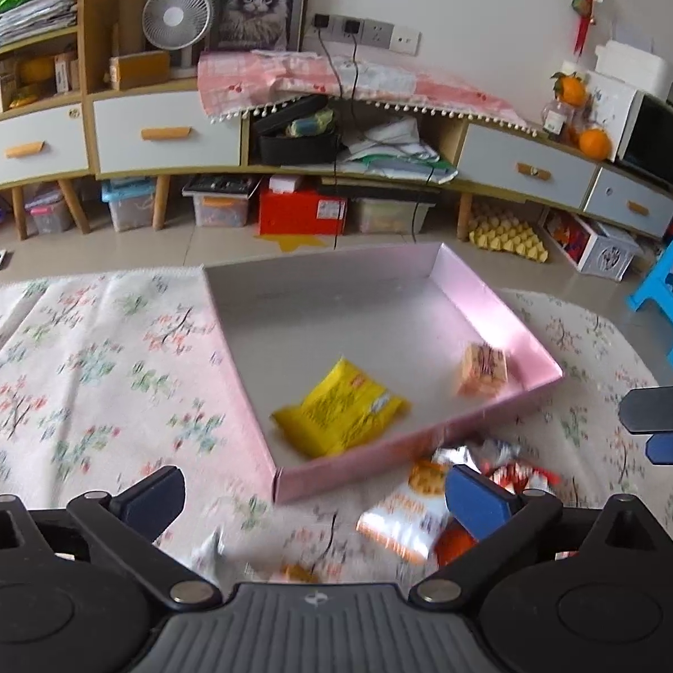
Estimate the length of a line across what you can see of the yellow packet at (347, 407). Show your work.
Actual size ≈ 7.5 cm
Edges: (295, 450), (378, 383)
Size in pixels = √((378 - 295)² + (450 - 383)²) = 107 px
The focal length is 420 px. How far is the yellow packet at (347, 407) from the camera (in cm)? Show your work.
Depth = focal length × actual size / size in pixels = 420 × 7.5 / 107 = 29.4 cm
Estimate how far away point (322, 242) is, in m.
1.060
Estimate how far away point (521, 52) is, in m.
0.896
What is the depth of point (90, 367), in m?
0.301
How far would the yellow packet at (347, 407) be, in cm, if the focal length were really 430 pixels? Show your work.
Depth = focal length × actual size / size in pixels = 430 × 7.5 / 107 = 30.1 cm
